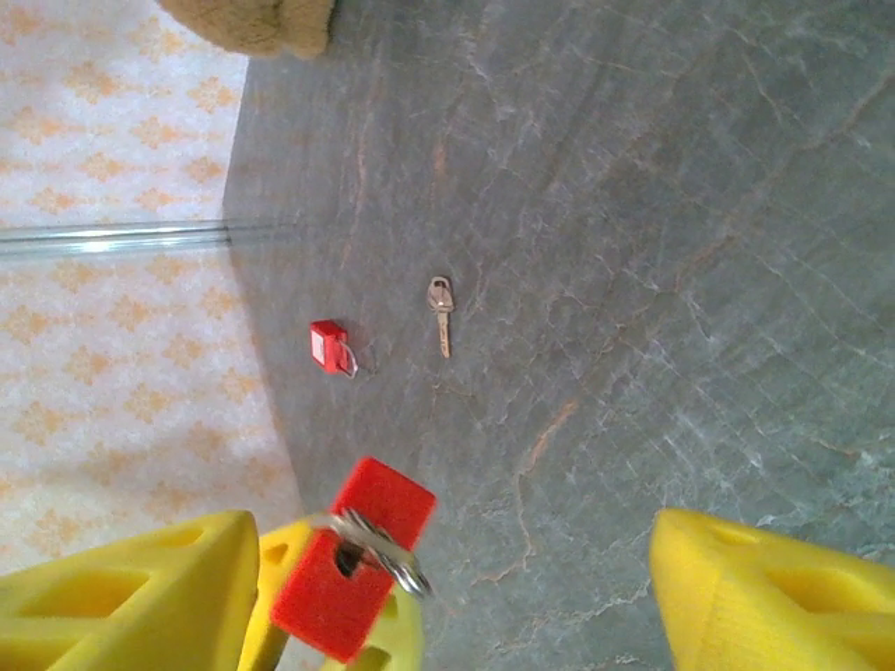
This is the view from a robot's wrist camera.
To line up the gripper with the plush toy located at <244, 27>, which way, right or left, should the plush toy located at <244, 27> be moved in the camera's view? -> right
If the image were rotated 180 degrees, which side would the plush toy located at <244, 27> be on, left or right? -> right
